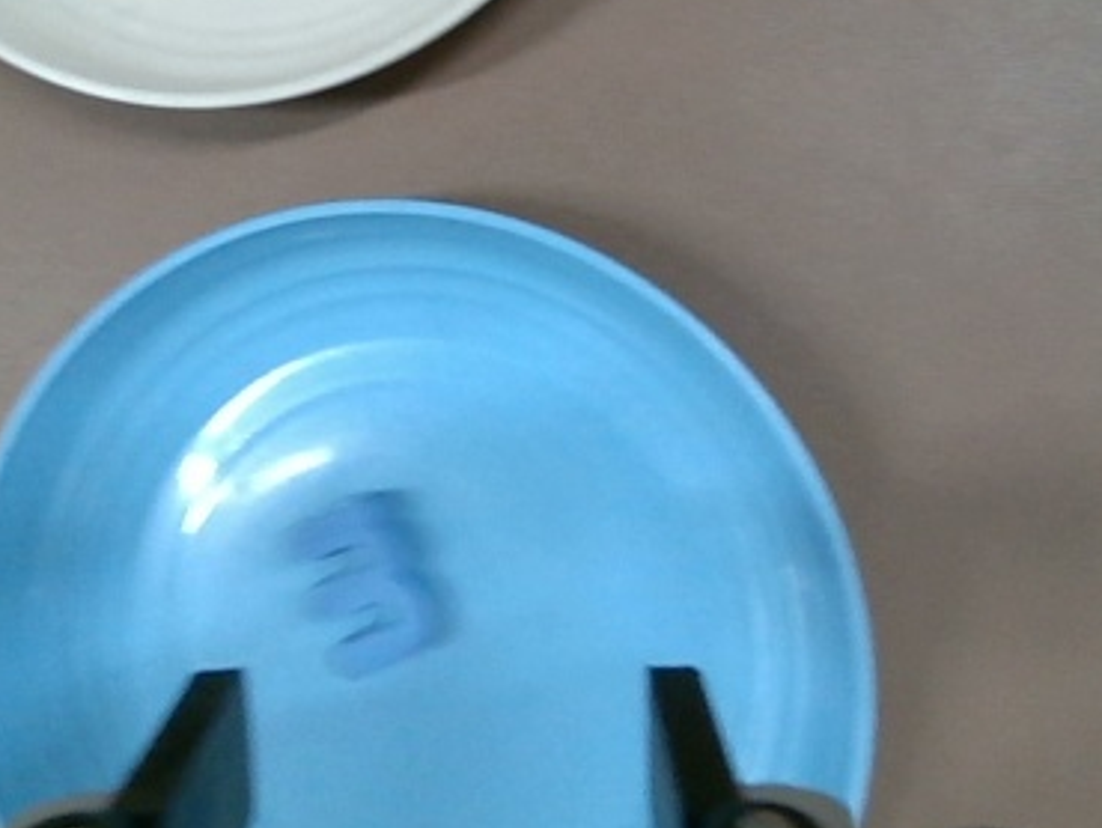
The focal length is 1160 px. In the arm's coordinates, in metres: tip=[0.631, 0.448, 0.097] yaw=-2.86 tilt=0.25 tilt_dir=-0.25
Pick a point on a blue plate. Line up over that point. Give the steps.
Blue plate: at (406, 460)
Spot straight below the gripper: (560, 564)
Error right in the image ~ -0.035 m
Error up in the image ~ 0.023 m
Image right, in the arm's axes = (cos(yaw), sin(yaw)) = (cos(-2.86), sin(-2.86)) = (-0.961, -0.278)
Image up, in the arm's axes = (-sin(yaw), cos(yaw)) = (0.278, -0.961)
Move = error right * image right + error up * image up = -0.035 * (-0.961, -0.278) + 0.023 * (0.278, -0.961) = (0.040, -0.012) m
Goal = tip + move = (0.631, 0.448) + (0.040, -0.012) = (0.671, 0.436) m
Distance to move = sqrt(0.040**2 + (-0.012)**2) = 0.042 m
Lined up before moving (within 0.02 m)? 0.042 >= 0.02, so no
